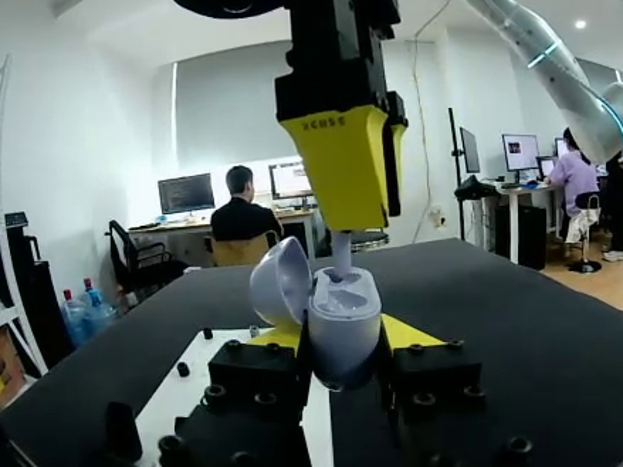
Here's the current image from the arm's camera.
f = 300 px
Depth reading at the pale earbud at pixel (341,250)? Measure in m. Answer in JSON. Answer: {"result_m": 0.11}
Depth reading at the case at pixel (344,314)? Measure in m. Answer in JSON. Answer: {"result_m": 0.09}
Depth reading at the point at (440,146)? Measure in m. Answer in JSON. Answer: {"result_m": 2.76}
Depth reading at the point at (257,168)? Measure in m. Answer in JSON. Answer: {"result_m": 2.87}
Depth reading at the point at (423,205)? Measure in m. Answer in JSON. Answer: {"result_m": 2.86}
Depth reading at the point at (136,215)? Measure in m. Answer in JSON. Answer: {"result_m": 2.57}
